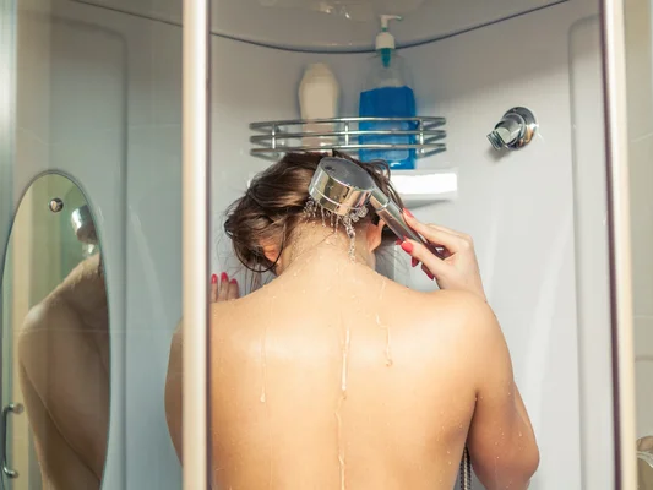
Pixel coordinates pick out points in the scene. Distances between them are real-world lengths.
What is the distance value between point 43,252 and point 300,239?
38 centimetres

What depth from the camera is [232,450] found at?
1.01 meters

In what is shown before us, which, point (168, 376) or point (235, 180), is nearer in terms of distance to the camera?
point (168, 376)

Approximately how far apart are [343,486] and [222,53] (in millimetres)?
688

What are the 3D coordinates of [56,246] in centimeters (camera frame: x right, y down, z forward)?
(-39, 0, 107)

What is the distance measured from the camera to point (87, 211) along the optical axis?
3.43 ft

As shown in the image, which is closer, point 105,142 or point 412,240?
point 105,142

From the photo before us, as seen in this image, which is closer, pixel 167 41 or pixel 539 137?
pixel 167 41

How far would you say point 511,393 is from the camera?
1.14 m

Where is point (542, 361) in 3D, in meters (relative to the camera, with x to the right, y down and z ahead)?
(0.37, 0.20, 1.27)

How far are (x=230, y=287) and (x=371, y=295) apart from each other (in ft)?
0.71

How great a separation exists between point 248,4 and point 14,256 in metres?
0.55

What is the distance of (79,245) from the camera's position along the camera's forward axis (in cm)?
105

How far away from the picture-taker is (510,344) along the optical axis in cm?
129

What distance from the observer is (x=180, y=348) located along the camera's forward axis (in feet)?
2.94

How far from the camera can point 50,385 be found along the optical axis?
105 cm

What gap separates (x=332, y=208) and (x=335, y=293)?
0.46 feet

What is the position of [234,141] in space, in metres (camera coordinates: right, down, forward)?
(-0.15, -0.17, 1.19)

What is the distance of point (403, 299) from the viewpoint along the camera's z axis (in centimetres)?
110

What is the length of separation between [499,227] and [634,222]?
13.8 inches

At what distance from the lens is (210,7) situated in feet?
2.95
